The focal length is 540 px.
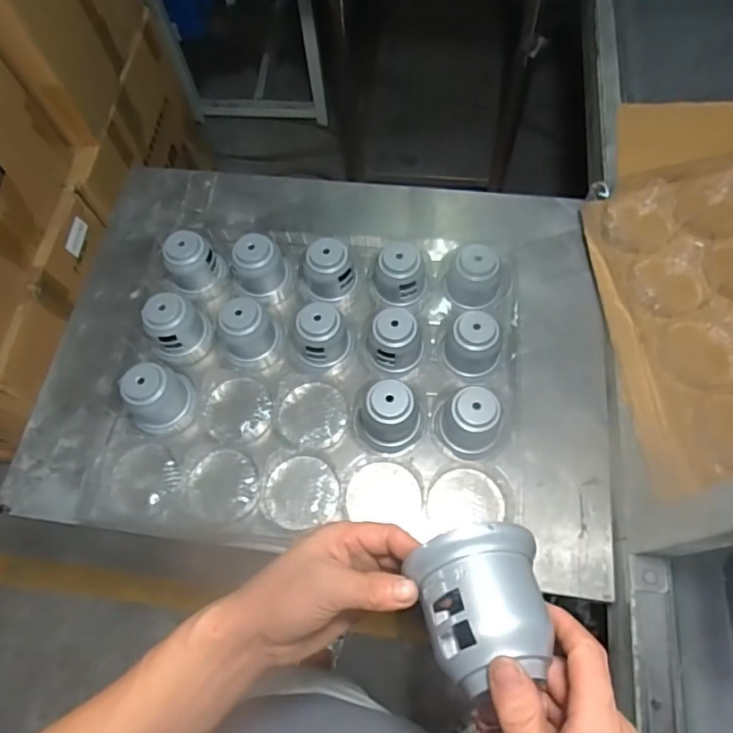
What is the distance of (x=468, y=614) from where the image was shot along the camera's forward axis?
0.315 meters

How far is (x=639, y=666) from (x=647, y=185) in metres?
0.662

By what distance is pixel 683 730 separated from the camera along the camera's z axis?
565mm

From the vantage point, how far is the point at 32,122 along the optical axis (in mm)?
1080

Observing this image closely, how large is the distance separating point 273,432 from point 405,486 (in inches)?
7.71

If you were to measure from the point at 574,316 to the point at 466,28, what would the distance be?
1.402 metres

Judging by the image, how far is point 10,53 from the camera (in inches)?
39.29

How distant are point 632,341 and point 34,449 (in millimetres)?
854

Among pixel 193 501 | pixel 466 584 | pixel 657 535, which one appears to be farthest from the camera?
pixel 193 501

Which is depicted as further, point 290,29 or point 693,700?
point 290,29

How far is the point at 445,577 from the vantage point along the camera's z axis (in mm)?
341

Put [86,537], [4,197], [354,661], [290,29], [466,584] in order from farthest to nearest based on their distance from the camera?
[290,29], [86,537], [354,661], [4,197], [466,584]

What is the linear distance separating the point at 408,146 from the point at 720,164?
1.228 metres

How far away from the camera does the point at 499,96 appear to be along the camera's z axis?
1838 mm

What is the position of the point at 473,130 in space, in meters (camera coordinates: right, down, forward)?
(0.372, -0.823, 1.883)

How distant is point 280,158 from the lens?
232.0 centimetres

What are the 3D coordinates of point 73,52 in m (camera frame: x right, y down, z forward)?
(-0.626, -0.672, 1.157)

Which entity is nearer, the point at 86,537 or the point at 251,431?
the point at 251,431

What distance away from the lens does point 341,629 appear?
1.239 ft

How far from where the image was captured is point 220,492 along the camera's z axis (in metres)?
0.728

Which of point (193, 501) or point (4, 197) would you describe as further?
point (4, 197)

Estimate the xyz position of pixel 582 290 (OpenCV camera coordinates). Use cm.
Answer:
(32.2, -11.4, 80.6)

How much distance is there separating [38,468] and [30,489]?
0.099ft
